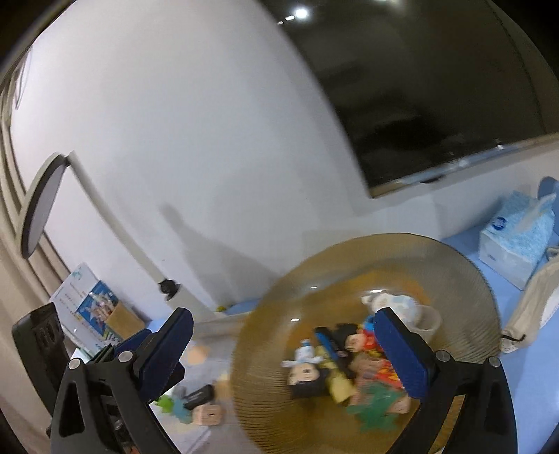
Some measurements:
By how much does the camera's distance to the spot at (x=247, y=218) exceed its distance to the spot at (x=364, y=380)?
A. 423 millimeters
B. 148 millimeters
C. 298 millimeters
D. 210 millimeters

B

By how much does the camera's distance to the spot at (x=282, y=288) exceed its distance to the spot at (x=331, y=66)?
A. 333 millimeters
B. 91 millimeters
C. 174 millimeters
D. 637 millimeters

C

By how much does the camera's distance to the spot at (x=205, y=137) exceed its distance to the spot at (x=399, y=141)?
A. 101 millimeters
B. 166 millimeters
C. 62 millimeters

A

Could you check if the spot at (x=342, y=345) is closer to the camera than 90 millimeters?
A. No
B. Yes

A

If I drew a straight line from the spot at (x=247, y=218) to the spot at (x=282, y=288), how long would it be?
A. 74 millimeters
B. 170 millimeters
C. 113 millimeters
D. 257 millimeters

C

Next, the distance between the spot at (x=205, y=137) and the spot at (x=399, y=141).
A. 86 millimeters
B. 224 millimeters
C. 139 millimeters
D. 53 millimeters

B

